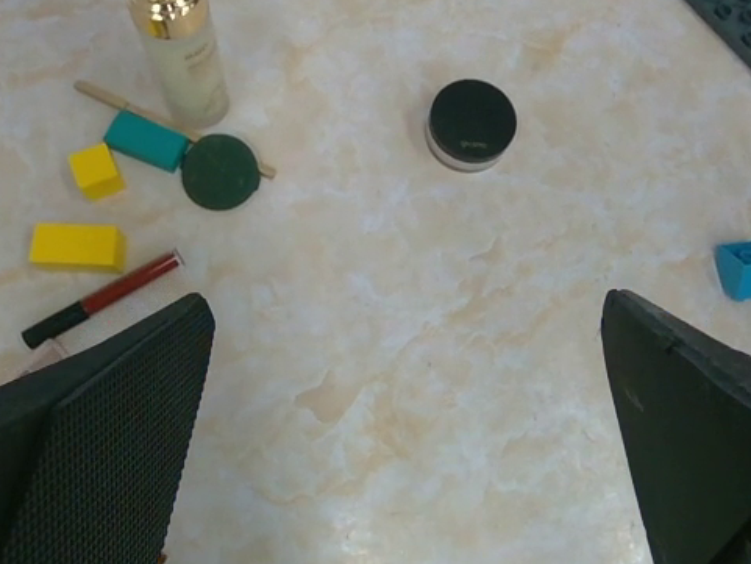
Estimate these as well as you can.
If this photo were flipped top-to-bottom, on which side of centre would the dark green disc be: left or right?
Answer:
Left
In the camera's view, should the gripper head right or left to get from the yellow cube at pixel [99, 180] to the dark green disc?
Answer:
Right
Moving sideways at a steady speed, the teal block at pixel [139, 138] would exit the picture slowest by heading which way, left or right?
Answer:
Right
Is it false that the teal block at pixel [139, 138] sits left of the photo's centre?
Answer:
No
